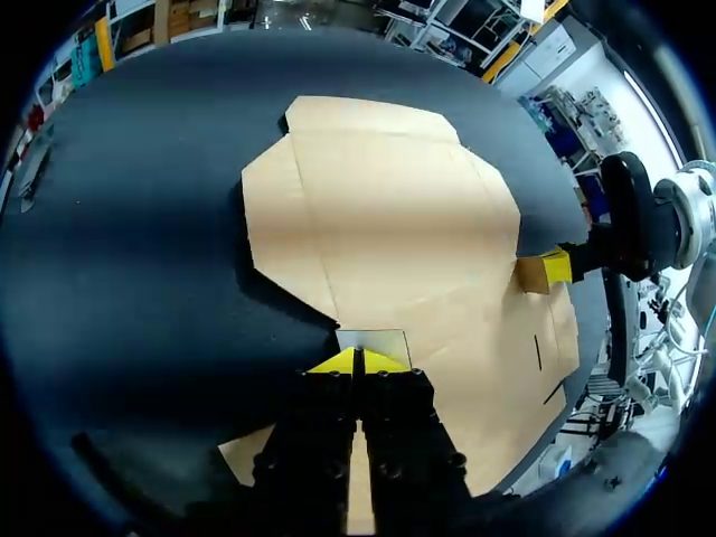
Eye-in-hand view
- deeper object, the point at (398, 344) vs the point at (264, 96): The point at (264, 96)
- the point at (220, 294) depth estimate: 11.1 cm
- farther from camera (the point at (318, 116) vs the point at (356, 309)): The point at (318, 116)
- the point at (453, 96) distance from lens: 26.9 cm
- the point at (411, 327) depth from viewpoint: 14.1 cm
